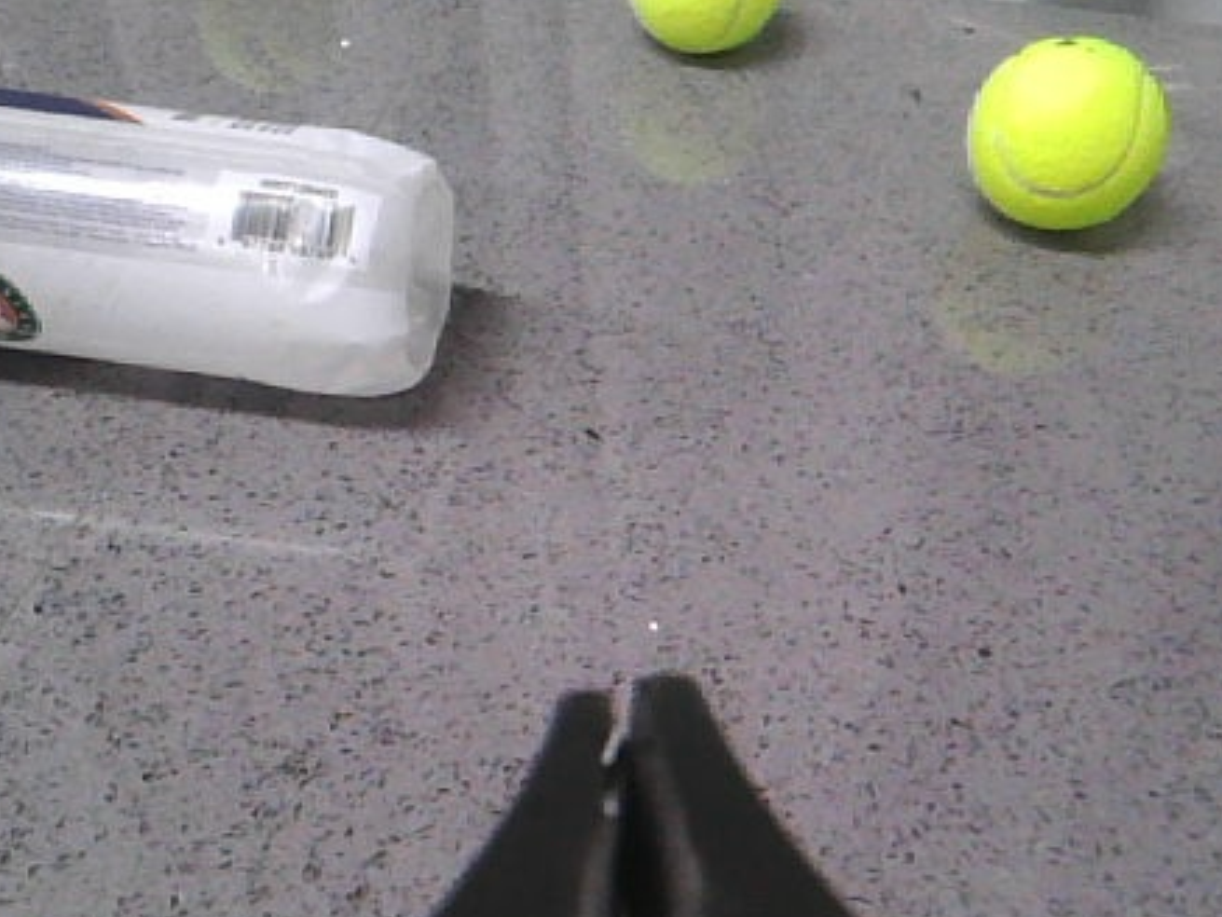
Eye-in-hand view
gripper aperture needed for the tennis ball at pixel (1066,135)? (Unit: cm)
6.6
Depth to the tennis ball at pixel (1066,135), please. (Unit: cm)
46.6
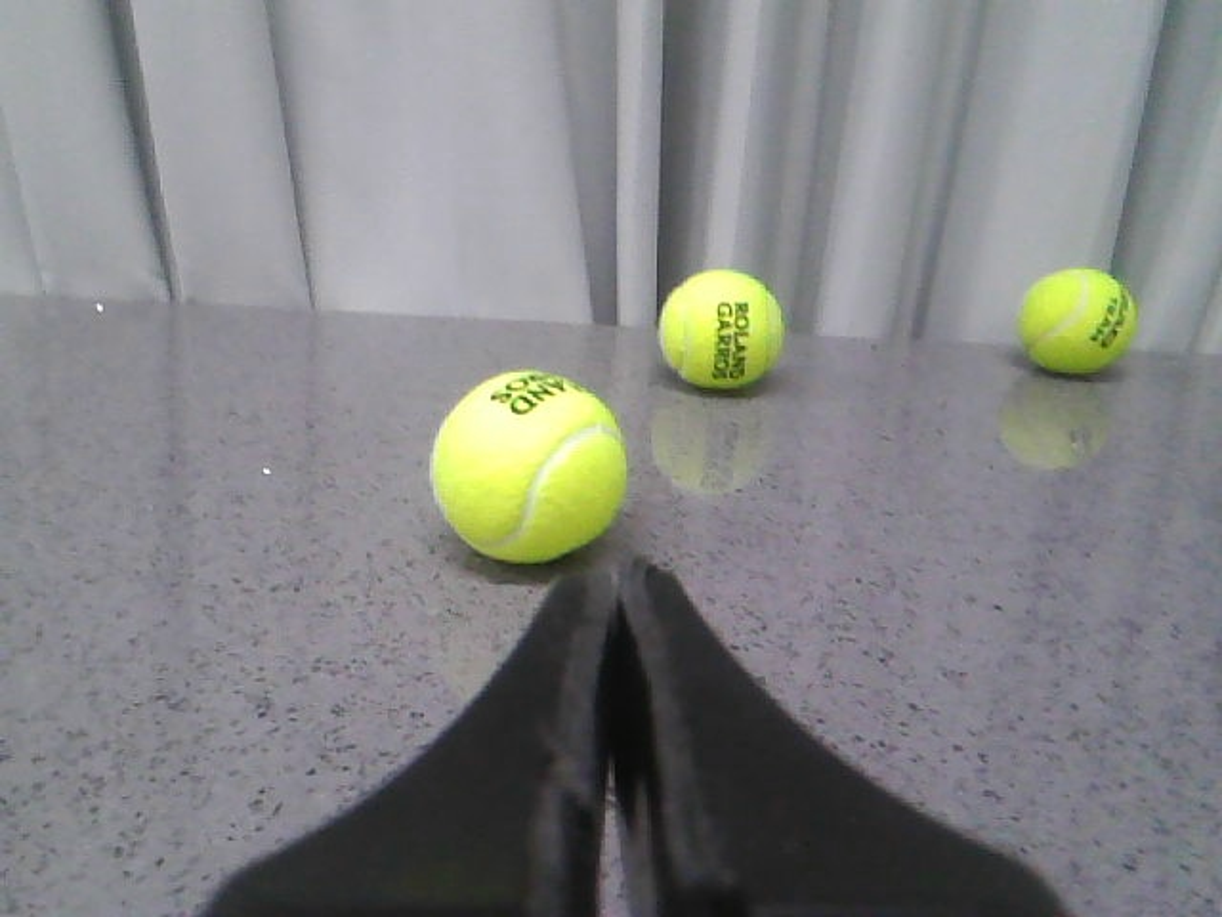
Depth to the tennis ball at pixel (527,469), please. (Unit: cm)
29.8
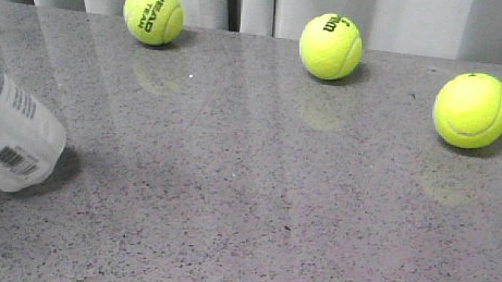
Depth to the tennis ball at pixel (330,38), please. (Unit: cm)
56.0
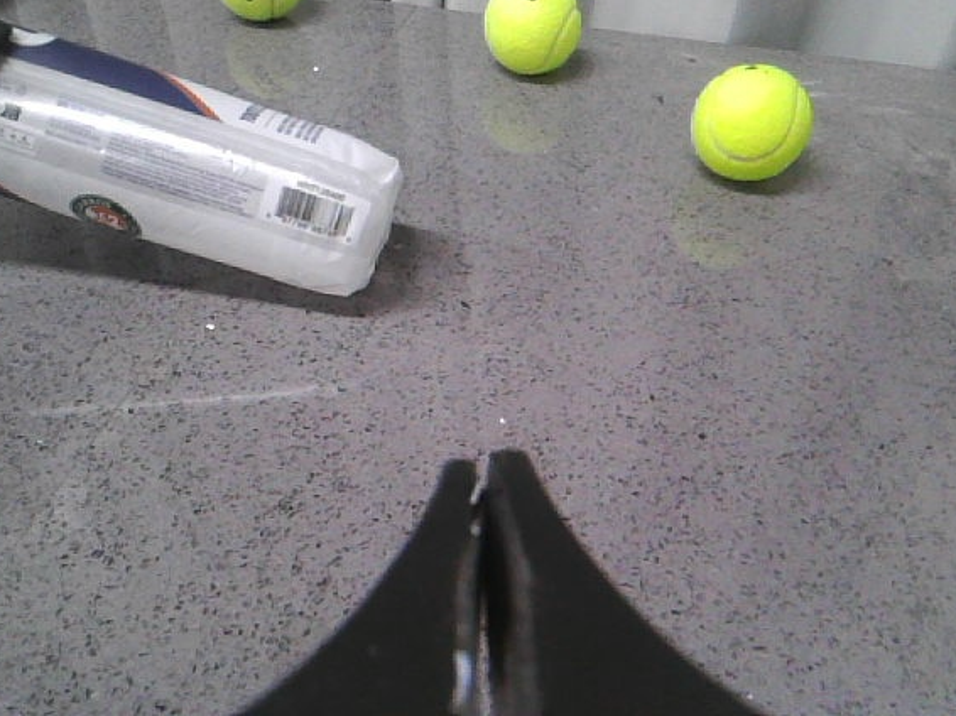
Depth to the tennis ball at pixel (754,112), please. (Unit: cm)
46.5
